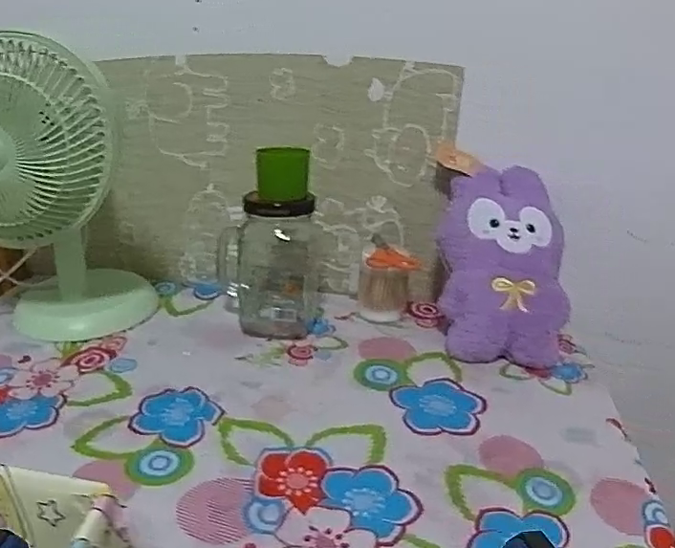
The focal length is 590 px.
depth to the point at (86, 339) ... 57.0 centimeters
the point at (271, 173) distance to camera ... 55.1 centimeters
viewer distance to the point at (134, 293) ... 63.2 centimeters
camera range to the point at (182, 213) ... 70.9 centimeters
